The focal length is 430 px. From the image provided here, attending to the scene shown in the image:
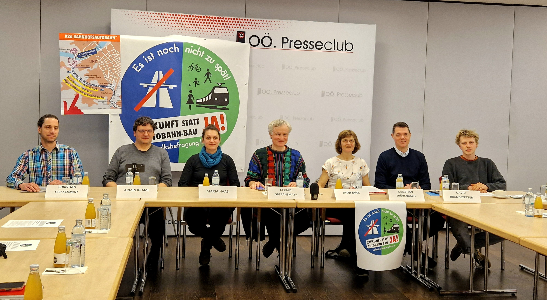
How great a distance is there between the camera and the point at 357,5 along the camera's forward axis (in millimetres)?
5062

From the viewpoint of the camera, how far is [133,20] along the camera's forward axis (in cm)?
459

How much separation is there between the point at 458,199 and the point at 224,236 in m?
2.63

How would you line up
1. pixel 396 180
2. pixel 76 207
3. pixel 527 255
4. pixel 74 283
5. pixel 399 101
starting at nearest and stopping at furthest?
pixel 74 283
pixel 76 207
pixel 396 180
pixel 527 255
pixel 399 101

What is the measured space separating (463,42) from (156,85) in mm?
3680

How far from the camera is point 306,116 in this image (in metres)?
4.92

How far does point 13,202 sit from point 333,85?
336cm

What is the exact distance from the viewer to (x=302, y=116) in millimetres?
4914

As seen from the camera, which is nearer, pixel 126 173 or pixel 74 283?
pixel 74 283

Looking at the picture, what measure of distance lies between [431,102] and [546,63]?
1.57 m

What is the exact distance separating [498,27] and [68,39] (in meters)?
4.95

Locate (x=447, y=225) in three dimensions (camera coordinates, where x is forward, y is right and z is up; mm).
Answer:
(3738, 1512, -655)

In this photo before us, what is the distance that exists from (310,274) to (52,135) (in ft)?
8.01

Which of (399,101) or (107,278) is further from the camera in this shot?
(399,101)

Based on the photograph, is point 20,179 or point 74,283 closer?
point 74,283

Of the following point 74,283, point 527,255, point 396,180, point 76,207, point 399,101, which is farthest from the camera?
point 399,101

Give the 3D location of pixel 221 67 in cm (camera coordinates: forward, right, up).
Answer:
(471, -57, 90)

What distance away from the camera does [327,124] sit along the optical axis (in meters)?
4.95

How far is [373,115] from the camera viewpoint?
5164mm

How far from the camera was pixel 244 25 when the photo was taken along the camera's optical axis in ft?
15.6

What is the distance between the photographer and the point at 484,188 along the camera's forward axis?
3705 mm

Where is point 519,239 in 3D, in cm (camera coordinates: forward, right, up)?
(216, 123, -45)

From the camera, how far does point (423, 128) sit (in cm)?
527
